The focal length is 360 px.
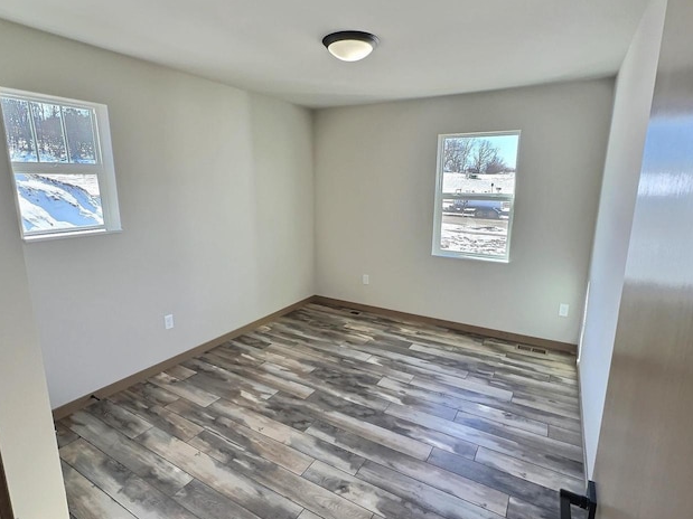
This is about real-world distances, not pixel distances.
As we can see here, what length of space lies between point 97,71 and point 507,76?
3.01 meters

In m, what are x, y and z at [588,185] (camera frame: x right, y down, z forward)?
(2.09, -0.64, 3.08)

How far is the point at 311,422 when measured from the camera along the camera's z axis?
2368 millimetres

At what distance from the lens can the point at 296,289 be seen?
14.7 ft

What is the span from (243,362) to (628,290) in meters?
2.91

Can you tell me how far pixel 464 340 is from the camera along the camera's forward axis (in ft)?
11.8

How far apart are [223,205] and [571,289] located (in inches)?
131

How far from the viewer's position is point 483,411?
8.18ft

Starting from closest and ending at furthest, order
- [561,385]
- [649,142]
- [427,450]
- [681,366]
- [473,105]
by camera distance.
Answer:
[681,366] → [649,142] → [427,450] → [561,385] → [473,105]

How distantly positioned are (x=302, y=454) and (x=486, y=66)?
2921 mm

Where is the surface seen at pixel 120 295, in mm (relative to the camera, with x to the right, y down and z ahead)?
(-1690, 271, 2659)

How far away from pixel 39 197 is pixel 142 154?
27.9 inches

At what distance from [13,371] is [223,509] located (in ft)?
3.60

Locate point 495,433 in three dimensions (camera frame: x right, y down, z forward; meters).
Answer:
(0.94, 1.10, 2.27)

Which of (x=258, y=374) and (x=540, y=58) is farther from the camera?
(x=258, y=374)

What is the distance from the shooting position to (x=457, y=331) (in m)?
3.83

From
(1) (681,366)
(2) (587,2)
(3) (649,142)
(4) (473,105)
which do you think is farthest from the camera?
(4) (473,105)

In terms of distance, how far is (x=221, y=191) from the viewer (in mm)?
3337

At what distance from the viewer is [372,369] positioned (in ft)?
10.0

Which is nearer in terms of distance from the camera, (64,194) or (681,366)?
(681,366)

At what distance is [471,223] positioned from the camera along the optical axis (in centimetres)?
367

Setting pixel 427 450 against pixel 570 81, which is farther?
pixel 570 81

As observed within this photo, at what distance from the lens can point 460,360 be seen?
320cm
